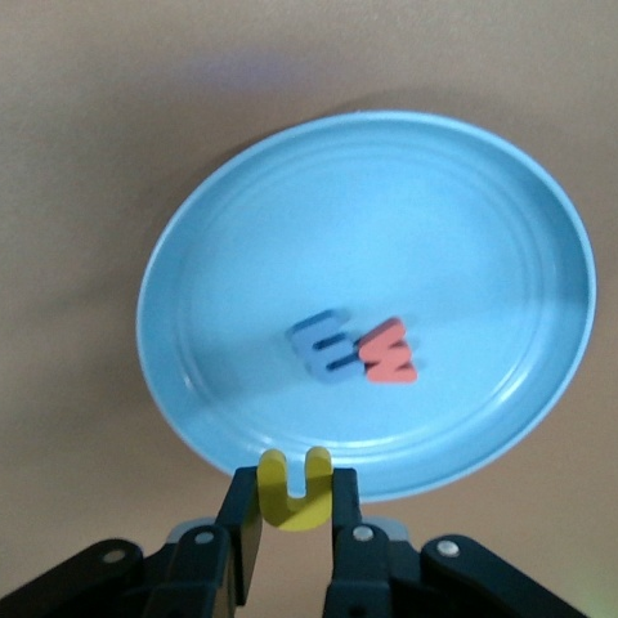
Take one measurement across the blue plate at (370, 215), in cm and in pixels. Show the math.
Physical size ~ 18.9 cm
Opposite edges: (144, 276), (590, 330)
Apparent size = sqrt((590 - 144)**2 + (330 - 276)**2) = 449 px
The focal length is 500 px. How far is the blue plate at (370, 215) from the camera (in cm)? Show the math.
Depth = focal length * physical size / apparent size = 500 * 18.9 / 449 = 21.0 cm
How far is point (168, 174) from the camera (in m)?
0.198
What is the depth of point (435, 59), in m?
0.183
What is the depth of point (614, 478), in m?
0.311
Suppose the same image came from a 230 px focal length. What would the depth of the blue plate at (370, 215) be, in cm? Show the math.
Depth = focal length * physical size / apparent size = 230 * 18.9 / 449 = 9.7 cm
